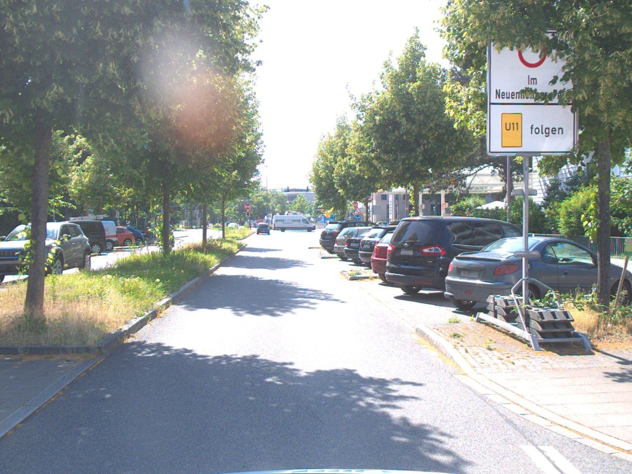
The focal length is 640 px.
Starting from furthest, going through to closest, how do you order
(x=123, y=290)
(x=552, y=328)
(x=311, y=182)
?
(x=311, y=182), (x=123, y=290), (x=552, y=328)

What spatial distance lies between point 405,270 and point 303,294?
2.22m

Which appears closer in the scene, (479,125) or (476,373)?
(476,373)

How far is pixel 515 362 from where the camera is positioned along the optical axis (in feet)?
22.9

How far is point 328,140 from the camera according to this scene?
4188cm

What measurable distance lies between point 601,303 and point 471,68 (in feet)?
11.7

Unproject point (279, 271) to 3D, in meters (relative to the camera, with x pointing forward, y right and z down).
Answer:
(19.65, -1.11, 1.02)

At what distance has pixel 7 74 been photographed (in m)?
7.41

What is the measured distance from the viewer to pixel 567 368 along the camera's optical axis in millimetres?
6656

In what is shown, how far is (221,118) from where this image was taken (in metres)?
18.5

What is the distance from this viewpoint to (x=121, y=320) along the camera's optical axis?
8.44m

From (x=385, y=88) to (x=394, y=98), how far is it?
121 cm

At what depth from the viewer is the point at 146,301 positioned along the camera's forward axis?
10245 mm

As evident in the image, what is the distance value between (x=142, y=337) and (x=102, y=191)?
115 feet

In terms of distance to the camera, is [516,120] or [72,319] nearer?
[72,319]

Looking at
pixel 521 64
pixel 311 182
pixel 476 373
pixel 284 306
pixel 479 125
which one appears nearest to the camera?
pixel 476 373

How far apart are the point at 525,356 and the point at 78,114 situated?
20.3ft

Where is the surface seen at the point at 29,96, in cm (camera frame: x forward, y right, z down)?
(775, -350, -163)

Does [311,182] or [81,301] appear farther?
[311,182]

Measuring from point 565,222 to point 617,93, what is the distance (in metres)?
20.5

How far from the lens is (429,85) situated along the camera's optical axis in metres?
18.6

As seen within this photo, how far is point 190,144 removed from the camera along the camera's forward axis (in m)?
18.1

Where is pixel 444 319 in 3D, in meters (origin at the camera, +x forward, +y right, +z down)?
(9.47, 1.90, 1.16)
